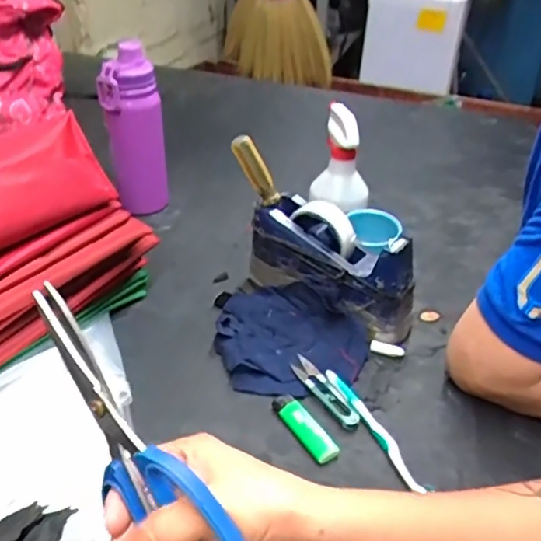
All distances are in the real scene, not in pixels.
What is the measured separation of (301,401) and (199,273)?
0.249 metres

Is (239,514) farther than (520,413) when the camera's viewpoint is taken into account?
No

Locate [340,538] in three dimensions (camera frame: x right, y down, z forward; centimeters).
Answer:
(3.6, 13.8, 29.7)

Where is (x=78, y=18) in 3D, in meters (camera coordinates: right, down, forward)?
(-0.496, -0.650, 1.488)

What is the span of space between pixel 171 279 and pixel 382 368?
290mm

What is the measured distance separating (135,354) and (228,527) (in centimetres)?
36.6

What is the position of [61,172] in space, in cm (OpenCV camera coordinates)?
(-21.7, -10.1, 60.0)

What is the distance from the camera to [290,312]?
2.188ft

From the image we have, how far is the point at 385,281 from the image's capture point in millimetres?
607

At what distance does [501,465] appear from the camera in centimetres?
51.7

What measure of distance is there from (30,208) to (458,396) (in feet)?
1.523

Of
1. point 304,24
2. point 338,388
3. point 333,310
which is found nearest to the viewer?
point 338,388

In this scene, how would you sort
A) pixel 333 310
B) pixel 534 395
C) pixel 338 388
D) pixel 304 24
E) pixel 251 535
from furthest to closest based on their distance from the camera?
pixel 304 24 > pixel 333 310 > pixel 338 388 > pixel 534 395 > pixel 251 535

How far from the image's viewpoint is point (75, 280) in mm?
616

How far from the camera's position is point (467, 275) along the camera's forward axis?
2.513 ft

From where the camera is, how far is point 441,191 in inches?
38.49

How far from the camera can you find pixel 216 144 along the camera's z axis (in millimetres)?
1245

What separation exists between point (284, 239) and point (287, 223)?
0.062 feet

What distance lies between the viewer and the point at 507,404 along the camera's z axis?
1.815 ft

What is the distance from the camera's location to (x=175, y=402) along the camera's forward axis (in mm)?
573

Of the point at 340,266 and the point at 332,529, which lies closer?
the point at 332,529

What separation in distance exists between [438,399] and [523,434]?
0.083m

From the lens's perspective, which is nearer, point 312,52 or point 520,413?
point 520,413
